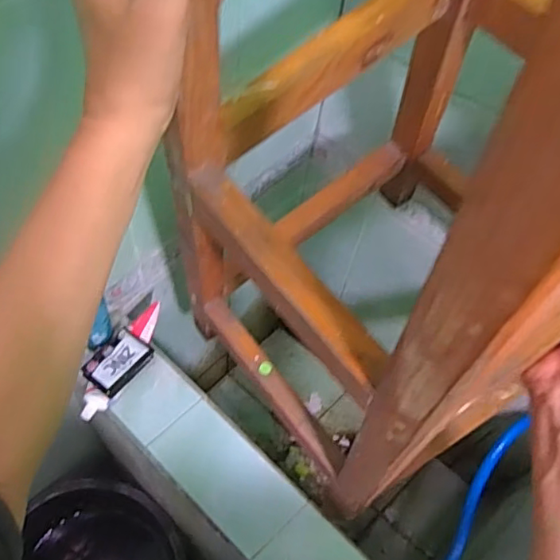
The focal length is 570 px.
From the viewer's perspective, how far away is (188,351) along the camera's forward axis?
1.226m

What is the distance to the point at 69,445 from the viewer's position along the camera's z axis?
109.4 cm

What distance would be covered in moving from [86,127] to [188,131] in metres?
0.106

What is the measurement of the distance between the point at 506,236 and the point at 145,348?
26.76 inches

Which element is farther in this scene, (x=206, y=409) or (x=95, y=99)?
(x=206, y=409)

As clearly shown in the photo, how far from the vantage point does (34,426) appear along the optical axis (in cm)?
31.3

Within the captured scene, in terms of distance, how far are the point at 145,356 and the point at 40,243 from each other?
0.522 m

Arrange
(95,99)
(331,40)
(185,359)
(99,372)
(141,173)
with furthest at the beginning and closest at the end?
(185,359), (99,372), (331,40), (141,173), (95,99)

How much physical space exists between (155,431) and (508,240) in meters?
0.664

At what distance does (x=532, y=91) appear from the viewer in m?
0.159

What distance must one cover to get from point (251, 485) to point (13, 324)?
0.518 metres

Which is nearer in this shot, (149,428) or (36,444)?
(36,444)

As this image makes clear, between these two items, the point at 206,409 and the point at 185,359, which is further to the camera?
the point at 185,359

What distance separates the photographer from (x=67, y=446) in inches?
42.87

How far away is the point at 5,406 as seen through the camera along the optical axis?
302mm

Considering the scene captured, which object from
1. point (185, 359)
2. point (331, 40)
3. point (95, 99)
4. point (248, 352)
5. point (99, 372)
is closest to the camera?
point (95, 99)

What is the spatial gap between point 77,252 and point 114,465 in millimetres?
958

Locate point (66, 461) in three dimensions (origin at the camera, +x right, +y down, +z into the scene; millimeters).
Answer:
(-445, 377, 1098)

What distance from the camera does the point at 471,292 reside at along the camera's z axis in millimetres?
226

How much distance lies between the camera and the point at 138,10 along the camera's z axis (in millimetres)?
275

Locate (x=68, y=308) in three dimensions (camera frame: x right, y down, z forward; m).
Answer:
(-0.124, 0.016, 0.315)

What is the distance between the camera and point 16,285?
0.983ft

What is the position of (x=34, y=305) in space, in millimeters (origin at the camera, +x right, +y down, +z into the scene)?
(-139, 14, 302)
